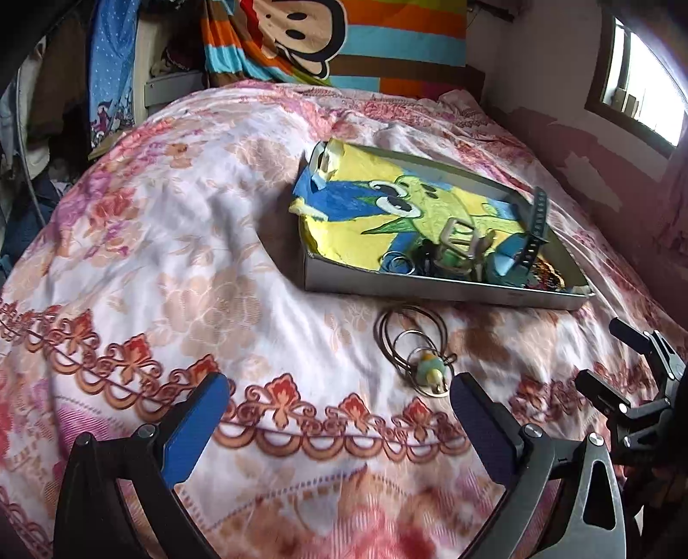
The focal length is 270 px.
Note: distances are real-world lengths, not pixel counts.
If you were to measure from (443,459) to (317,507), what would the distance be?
88 mm

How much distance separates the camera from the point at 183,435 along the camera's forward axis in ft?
0.217

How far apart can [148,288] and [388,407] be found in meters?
0.185

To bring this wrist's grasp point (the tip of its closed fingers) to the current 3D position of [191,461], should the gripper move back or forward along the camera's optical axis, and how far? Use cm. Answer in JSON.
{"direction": "back", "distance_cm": 6.4}

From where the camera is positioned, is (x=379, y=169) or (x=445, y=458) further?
(x=379, y=169)

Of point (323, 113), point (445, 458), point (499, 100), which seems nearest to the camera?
point (445, 458)

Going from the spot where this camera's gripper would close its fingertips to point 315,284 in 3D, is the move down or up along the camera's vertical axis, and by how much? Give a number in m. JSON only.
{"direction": "up", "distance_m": 0.046}

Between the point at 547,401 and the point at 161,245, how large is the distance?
0.343 meters

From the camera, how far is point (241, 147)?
0.263 metres

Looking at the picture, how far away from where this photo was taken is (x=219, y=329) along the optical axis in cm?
15.0

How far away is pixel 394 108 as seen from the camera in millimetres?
887

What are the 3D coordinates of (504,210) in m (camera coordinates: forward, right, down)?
(0.356, 0.269, -0.147)

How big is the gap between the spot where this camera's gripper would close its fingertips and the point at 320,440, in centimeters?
4.5

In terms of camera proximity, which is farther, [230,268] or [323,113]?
[323,113]

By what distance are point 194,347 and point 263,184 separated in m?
0.179

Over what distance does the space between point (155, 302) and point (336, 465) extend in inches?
5.91

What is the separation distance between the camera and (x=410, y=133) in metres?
0.632

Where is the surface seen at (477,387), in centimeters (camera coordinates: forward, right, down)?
(9.1, 5.5, 3.5)

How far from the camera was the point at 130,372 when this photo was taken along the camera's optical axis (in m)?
0.115

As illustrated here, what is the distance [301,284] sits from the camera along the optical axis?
19.0 centimetres

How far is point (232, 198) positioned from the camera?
0.730 feet

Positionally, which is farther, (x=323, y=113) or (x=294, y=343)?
(x=323, y=113)

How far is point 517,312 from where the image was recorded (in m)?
0.218

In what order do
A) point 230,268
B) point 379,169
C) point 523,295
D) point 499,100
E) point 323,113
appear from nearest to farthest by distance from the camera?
1. point 230,268
2. point 523,295
3. point 379,169
4. point 323,113
5. point 499,100

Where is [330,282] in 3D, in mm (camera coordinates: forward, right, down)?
(188, -7, -13)

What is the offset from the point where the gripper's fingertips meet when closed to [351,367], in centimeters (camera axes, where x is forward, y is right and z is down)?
(4.4, 0.8, 1.1)

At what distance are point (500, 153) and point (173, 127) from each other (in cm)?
115.6
